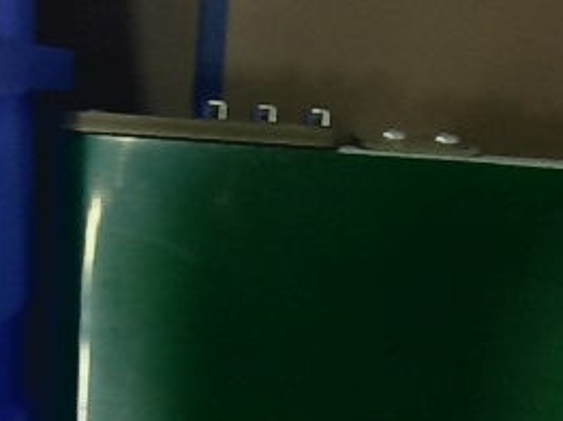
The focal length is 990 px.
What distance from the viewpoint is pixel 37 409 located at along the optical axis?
28.6 cm

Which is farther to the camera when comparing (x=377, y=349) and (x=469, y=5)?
(x=469, y=5)

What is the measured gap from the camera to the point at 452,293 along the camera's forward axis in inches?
10.81

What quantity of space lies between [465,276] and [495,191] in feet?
0.082

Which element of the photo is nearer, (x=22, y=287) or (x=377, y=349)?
(x=377, y=349)

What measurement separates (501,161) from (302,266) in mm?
62

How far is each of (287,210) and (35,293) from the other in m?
0.077

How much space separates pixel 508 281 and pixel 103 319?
0.114 m

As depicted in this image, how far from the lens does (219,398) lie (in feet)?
0.919

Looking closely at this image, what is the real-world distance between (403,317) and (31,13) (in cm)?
15.6

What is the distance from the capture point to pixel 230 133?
0.272 metres

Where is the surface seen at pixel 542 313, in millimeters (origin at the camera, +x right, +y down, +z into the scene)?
(73, 29, 274)

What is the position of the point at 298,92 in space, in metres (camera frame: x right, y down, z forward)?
(0.006, -0.040, 0.341)

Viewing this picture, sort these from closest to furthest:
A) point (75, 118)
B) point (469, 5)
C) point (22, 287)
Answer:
point (75, 118)
point (22, 287)
point (469, 5)

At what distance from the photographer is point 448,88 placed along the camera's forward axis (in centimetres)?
33.8

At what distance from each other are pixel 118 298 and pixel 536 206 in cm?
11.9

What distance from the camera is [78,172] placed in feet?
0.903

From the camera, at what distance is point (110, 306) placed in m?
0.279

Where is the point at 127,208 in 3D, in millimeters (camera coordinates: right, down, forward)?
(-42, 0, 276)

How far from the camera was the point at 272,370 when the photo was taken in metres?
0.279

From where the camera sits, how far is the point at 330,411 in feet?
0.915

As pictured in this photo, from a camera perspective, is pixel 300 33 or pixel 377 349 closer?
pixel 377 349

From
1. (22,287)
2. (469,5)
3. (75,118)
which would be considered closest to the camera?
(75,118)
